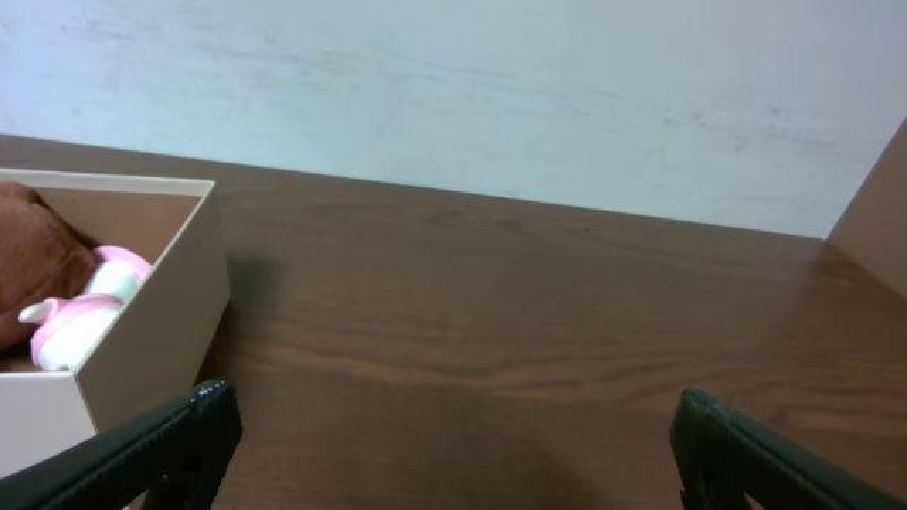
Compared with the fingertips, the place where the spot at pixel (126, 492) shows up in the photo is lower.
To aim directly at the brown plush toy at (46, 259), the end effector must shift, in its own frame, down.
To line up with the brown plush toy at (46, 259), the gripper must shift left.
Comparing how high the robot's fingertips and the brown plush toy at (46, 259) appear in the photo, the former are lower.
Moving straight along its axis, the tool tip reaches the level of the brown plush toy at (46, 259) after 17.0 cm.
